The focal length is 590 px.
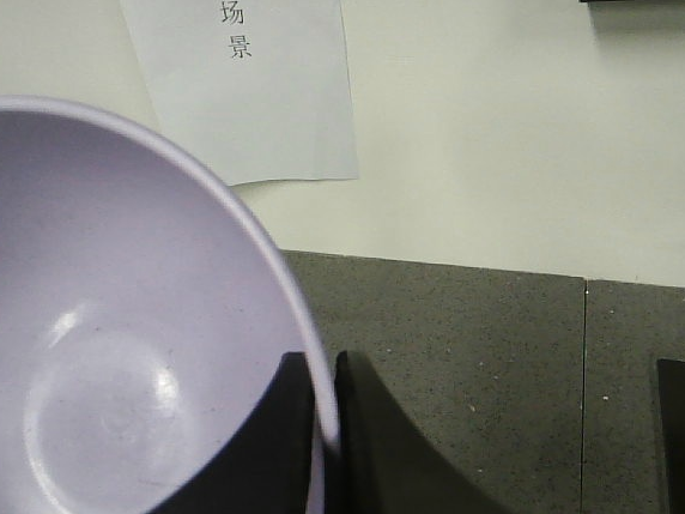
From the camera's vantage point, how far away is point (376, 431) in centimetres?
8.6

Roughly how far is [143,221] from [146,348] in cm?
3.8

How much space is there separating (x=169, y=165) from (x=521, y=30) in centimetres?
47.2

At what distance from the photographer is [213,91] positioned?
2.034ft

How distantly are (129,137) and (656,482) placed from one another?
19.78 inches

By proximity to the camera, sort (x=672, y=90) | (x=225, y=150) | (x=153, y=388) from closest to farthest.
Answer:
(x=153, y=388) < (x=672, y=90) < (x=225, y=150)

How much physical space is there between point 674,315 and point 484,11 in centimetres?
35.5

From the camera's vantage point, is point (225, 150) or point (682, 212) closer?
point (682, 212)

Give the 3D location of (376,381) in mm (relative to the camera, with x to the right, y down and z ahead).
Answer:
(6, 22, 103)

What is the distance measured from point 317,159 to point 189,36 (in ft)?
0.610

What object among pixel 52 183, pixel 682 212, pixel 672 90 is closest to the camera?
pixel 52 183

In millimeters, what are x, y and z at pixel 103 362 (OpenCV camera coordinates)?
(-66, 29, 163)

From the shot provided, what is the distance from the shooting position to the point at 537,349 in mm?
596

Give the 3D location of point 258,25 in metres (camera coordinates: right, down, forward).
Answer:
(-0.082, -0.225, 0.572)

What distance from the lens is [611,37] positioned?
0.505 metres

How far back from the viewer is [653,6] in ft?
1.581

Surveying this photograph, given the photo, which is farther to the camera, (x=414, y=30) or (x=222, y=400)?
(x=414, y=30)

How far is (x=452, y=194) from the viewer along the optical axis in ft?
2.133

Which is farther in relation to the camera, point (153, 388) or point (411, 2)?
point (411, 2)

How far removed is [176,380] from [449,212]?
0.539 m

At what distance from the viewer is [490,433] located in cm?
52.9

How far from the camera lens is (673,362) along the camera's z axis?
0.555 metres

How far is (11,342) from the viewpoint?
0.532ft
